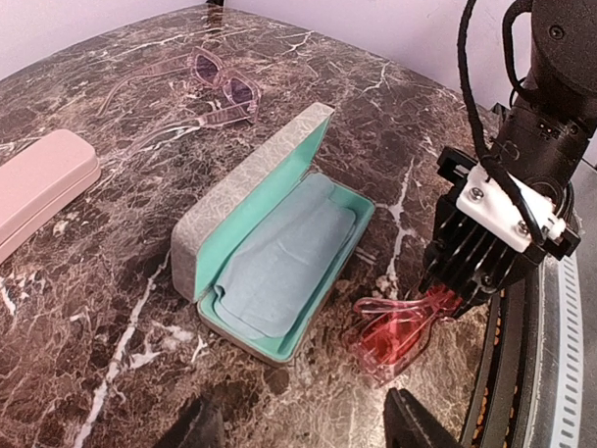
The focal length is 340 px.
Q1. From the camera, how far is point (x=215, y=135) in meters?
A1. 0.325 meters

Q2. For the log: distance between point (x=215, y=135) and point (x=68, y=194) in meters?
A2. 0.155 meters

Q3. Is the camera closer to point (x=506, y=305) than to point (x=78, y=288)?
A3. no

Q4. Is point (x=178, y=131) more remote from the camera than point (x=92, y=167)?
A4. yes

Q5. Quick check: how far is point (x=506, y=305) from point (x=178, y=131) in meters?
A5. 0.356 meters

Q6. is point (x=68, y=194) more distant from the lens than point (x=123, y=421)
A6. yes

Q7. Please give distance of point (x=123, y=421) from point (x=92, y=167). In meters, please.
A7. 0.199 meters

